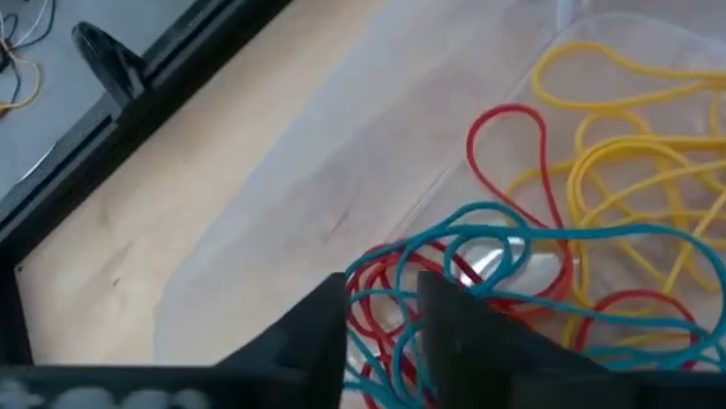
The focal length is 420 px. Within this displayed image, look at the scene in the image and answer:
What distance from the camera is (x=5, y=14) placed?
2.156 meters

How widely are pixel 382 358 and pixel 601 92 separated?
0.416 ft

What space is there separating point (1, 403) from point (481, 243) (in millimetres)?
141

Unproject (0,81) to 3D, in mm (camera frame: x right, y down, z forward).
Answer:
(-1855, -632, 2052)

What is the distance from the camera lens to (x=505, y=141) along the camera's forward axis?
6.45 inches

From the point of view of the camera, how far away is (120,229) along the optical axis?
230mm

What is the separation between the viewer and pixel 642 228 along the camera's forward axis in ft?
0.421

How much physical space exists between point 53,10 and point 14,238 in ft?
8.110

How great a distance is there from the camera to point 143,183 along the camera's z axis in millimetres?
234

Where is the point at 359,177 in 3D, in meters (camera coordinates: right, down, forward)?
(-0.002, -0.012, 0.186)

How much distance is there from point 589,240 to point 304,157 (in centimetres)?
12.4

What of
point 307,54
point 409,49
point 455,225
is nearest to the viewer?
point 455,225

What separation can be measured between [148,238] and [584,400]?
0.742ft

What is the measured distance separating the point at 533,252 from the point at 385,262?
53mm

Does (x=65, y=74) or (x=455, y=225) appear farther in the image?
(x=65, y=74)

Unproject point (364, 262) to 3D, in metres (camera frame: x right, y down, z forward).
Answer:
(0.001, 0.023, 0.162)

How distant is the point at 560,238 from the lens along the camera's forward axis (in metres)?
0.135

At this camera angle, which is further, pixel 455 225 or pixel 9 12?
pixel 9 12

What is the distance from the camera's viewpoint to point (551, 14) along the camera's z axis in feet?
0.572

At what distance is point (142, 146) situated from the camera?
0.797 feet

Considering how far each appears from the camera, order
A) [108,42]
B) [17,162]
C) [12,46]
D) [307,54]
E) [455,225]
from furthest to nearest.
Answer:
[12,46]
[17,162]
[108,42]
[307,54]
[455,225]

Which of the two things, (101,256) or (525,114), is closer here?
(525,114)

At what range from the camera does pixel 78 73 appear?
1.830 metres
